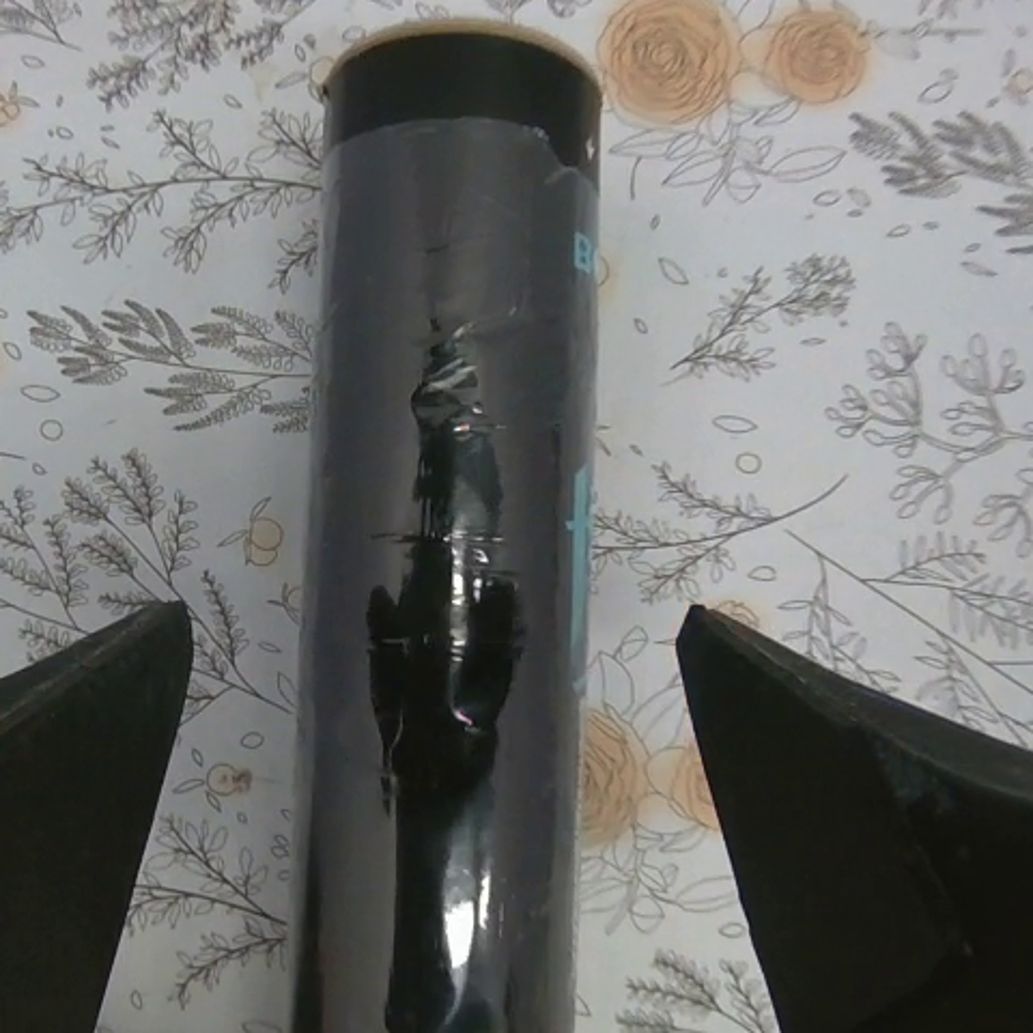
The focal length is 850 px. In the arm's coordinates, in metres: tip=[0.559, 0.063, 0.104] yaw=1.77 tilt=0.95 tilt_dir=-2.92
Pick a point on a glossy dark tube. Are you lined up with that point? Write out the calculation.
Glossy dark tube: at (453, 418)
Where the gripper would land, going straight down: (438, 622)
Gap right in the picture ≈ 0.003 m
Gap up in the picture ≈ 0.039 m
Picture right, in the arm's axes = (cos(yaw), sin(yaw)) = (cos(1.77), sin(1.77)) = (-0.198, 0.980)
Picture up, in the arm's axes = (-sin(yaw), cos(yaw)) = (-0.980, -0.198)
Move = gap right · picture right + gap up · picture up = 0.003 · (-0.198, 0.980) + 0.039 · (-0.980, -0.198) = (-0.039, -0.005) m
New position = tip + move = (0.559, 0.063) + (-0.039, -0.005) = (0.520, 0.058) m
Length of the move = √((-0.039)² + (-0.005)²) = 0.039 m
Lined up (within 0.02 m)? 0.039 ≥ 0.02, so no
